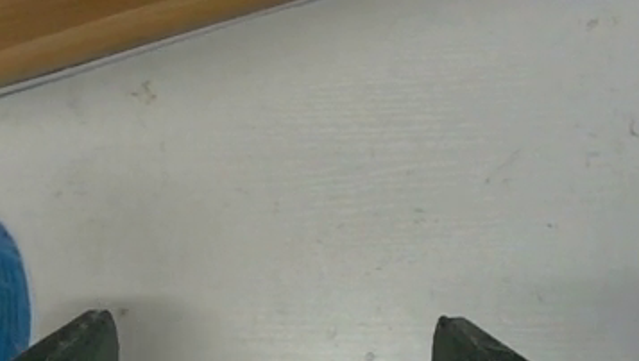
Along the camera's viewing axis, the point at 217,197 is 0.399 m out.
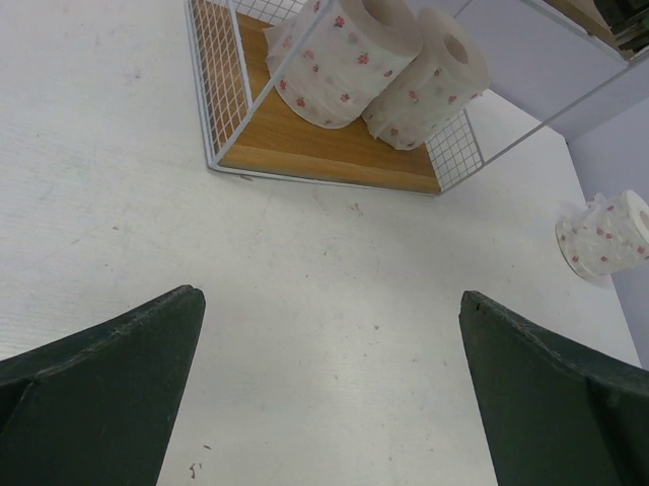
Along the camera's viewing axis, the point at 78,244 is 0.304 m out.
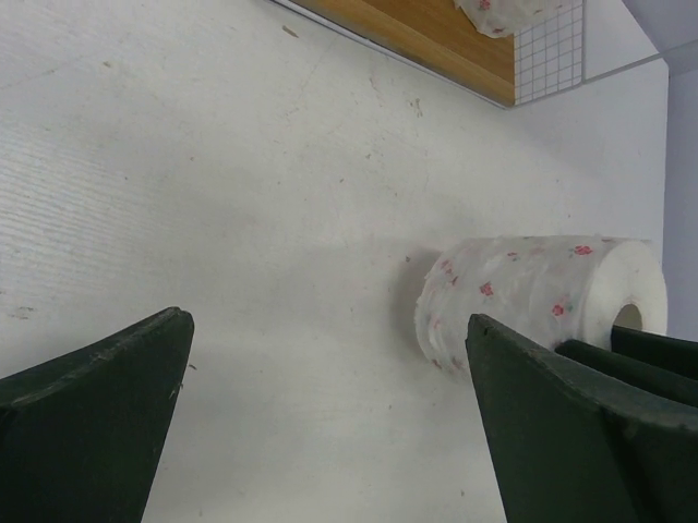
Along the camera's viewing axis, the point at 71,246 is 0.227 m out.
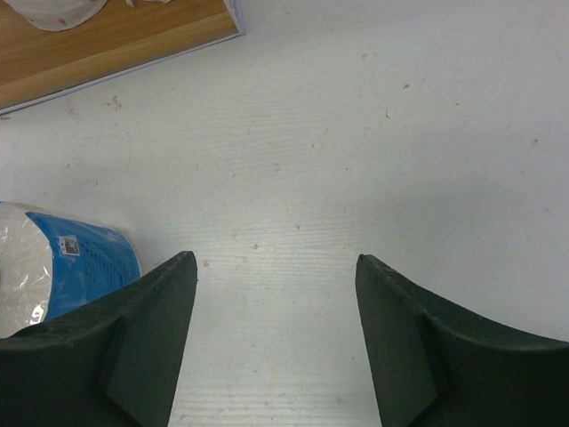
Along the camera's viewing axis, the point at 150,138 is 0.354 m out.
